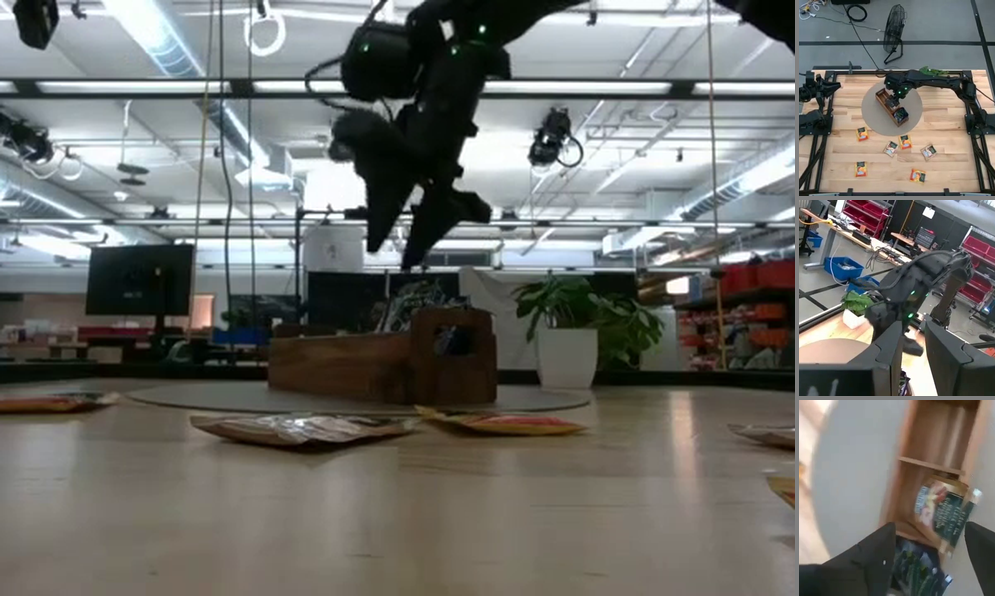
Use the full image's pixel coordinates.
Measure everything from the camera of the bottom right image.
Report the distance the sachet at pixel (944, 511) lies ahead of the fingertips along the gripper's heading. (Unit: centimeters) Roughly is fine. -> Roughly 5cm
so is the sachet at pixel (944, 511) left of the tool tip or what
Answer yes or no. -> No
